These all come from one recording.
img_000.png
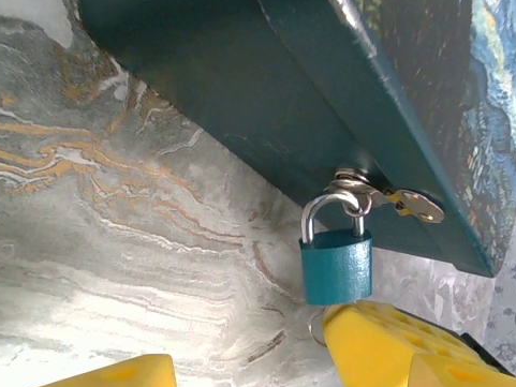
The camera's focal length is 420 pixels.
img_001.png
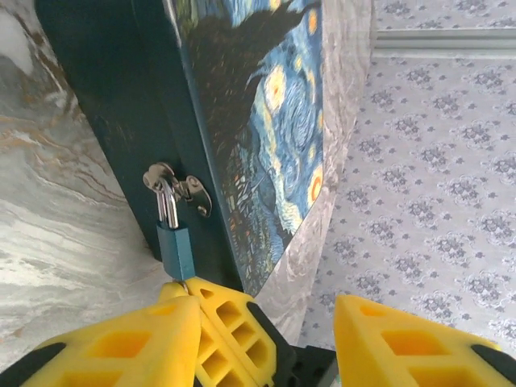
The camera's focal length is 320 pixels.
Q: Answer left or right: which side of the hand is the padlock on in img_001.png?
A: left
